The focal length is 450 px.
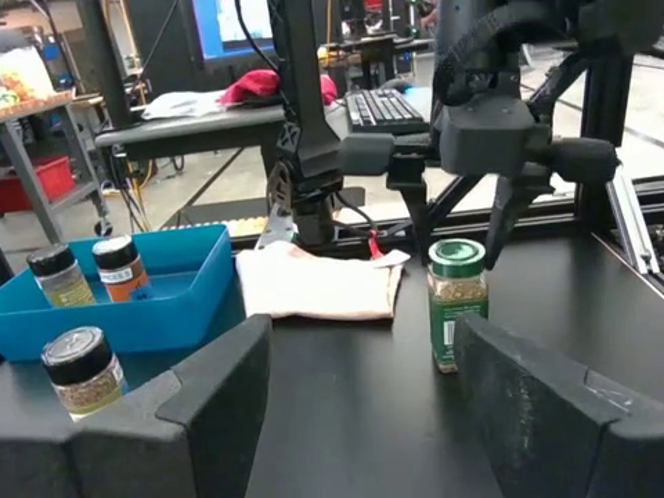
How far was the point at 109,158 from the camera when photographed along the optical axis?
1.01 m

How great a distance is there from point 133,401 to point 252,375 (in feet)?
0.09

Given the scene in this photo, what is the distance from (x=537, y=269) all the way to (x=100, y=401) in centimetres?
45.9

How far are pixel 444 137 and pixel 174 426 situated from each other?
0.25 metres

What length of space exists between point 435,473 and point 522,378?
0.874 feet

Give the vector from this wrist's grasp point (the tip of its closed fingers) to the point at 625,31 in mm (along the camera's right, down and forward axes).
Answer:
(150, -137, 133)

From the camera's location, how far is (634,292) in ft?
1.50

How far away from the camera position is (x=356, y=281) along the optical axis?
51.8cm

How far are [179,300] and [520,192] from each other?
0.32m

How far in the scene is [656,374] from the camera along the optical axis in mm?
356

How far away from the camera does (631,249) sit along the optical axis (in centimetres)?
49.9

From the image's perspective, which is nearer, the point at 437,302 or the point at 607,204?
the point at 437,302

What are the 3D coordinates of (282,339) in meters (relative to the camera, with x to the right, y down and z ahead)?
(-0.051, 0.094, 0.463)

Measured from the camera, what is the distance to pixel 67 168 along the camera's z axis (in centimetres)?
291.0

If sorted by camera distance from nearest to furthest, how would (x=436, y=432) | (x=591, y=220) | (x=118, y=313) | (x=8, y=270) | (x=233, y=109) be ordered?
(x=436, y=432)
(x=118, y=313)
(x=591, y=220)
(x=233, y=109)
(x=8, y=270)

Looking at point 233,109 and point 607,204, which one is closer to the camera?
point 607,204

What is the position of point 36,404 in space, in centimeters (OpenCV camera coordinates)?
(-28.4, 15.0, 42.0)

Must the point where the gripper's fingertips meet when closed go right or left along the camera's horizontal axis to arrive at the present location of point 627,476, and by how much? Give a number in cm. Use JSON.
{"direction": "right", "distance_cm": 2.8}

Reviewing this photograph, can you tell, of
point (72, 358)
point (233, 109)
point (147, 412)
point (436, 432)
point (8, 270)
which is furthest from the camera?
point (8, 270)

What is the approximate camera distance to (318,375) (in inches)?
15.99

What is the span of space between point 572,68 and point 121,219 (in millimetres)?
3287

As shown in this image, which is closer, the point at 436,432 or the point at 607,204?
the point at 436,432

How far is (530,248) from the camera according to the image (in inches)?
22.15

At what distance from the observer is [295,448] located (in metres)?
0.34

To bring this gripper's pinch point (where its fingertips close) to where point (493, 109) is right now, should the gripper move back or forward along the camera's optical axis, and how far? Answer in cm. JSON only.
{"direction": "forward", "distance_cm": 16.2}

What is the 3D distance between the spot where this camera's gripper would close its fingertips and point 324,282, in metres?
0.41

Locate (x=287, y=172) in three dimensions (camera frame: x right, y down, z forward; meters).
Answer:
(-0.057, -0.097, 0.569)
